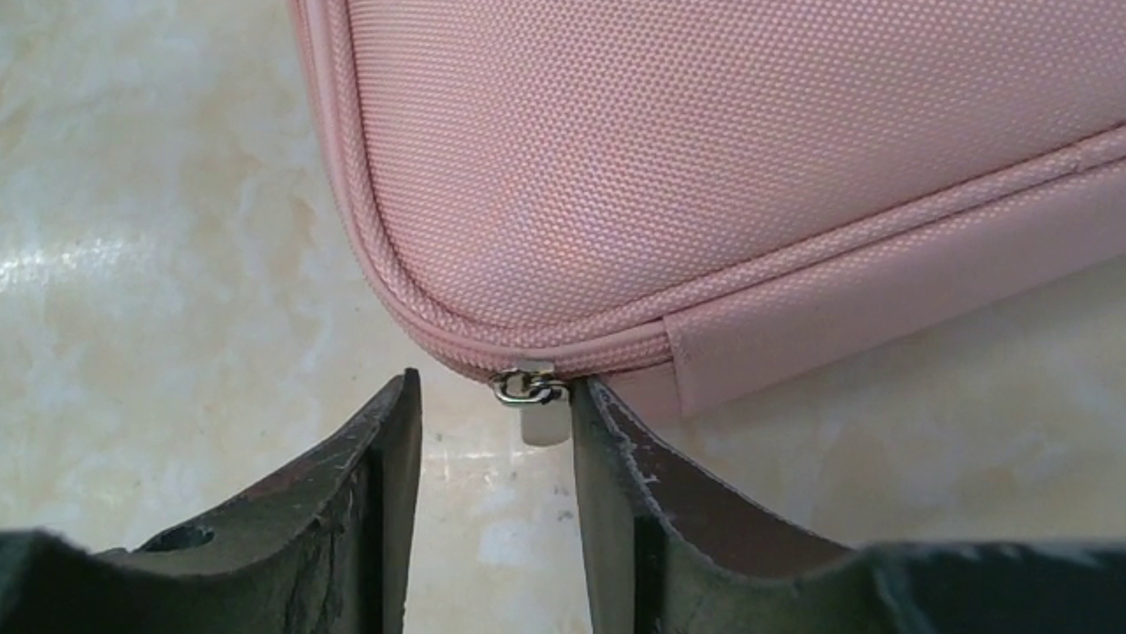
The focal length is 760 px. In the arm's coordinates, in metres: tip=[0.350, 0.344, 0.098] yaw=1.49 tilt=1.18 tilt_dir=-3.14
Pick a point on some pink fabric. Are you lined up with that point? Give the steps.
Pink fabric: at (679, 74)
Going straight down, the gripper lands at: (497, 395)
Error right in the picture ≈ 0.038 m
Error up in the picture ≈ 0.051 m
Picture right, in the arm's axes = (cos(yaw), sin(yaw)) = (cos(1.49), sin(1.49)) = (0.081, 0.997)
Picture up, in the arm's axes = (-sin(yaw), cos(yaw)) = (-0.997, 0.081)
Move = error right × picture right + error up × picture up = 0.038 × (0.081, 0.997) + 0.051 × (-0.997, 0.081) = (-0.048, 0.042) m
Goal = tip + move = (0.350, 0.344) + (-0.048, 0.042) = (0.302, 0.386) m
Distance to move = √((-0.048)² + 0.042²) = 0.064 m
Lined up (within 0.02 m)? 0.064 ≥ 0.02, so no
